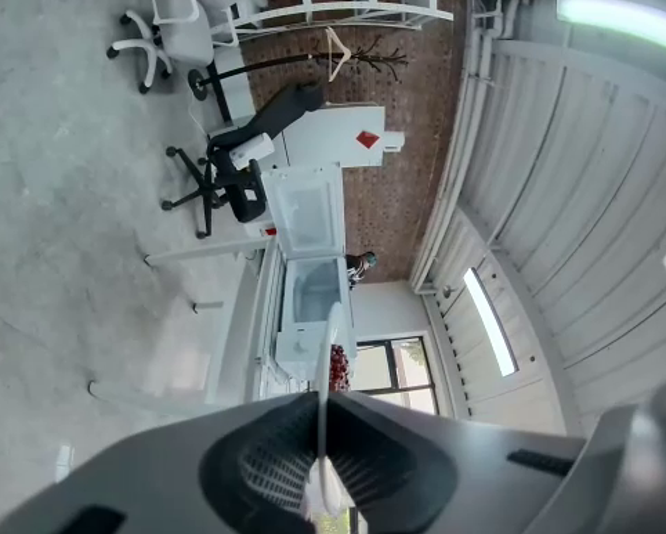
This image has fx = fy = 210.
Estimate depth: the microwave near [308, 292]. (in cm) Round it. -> The camera is 100 cm from the microwave near [308, 292].
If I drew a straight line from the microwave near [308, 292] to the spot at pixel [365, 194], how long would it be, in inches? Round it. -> About 82 in.
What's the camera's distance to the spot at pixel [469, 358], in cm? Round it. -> It's about 254 cm away.
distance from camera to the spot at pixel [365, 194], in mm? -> 2684 mm, roughly.
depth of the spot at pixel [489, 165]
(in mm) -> Approximately 2004 mm.
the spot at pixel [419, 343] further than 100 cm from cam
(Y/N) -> Y
